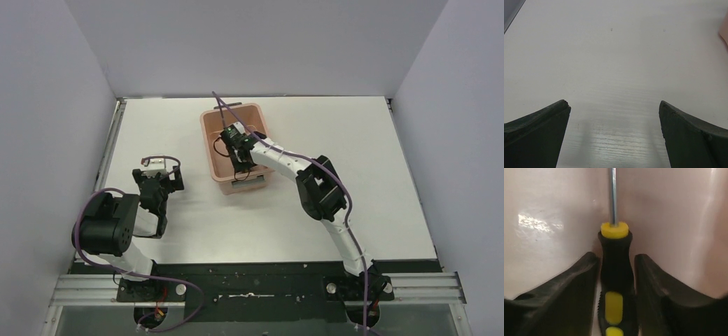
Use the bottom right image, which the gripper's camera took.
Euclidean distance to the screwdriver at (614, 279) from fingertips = 2 centimetres.
